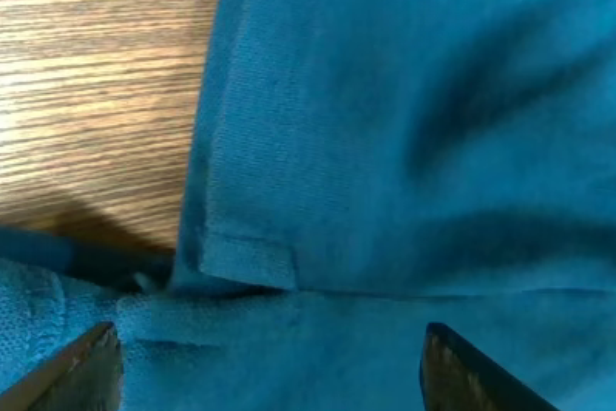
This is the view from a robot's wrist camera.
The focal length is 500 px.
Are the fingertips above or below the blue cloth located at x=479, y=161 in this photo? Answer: The fingertips appear below the blue cloth located at x=479, y=161 in the photo.
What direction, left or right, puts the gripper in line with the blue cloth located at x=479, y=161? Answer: Right for the blue cloth located at x=479, y=161.
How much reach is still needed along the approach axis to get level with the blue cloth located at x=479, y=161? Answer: Close to 7.7 centimetres.
